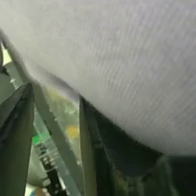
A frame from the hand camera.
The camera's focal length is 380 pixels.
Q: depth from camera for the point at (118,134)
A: The depth is 100 millimeters.
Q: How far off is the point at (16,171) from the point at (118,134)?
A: roughly 34 millimeters
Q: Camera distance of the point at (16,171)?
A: 113 millimeters from the camera.
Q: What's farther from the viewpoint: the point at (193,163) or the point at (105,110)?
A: The point at (105,110) is further away.
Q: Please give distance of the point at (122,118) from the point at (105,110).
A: Around 10 millimeters.
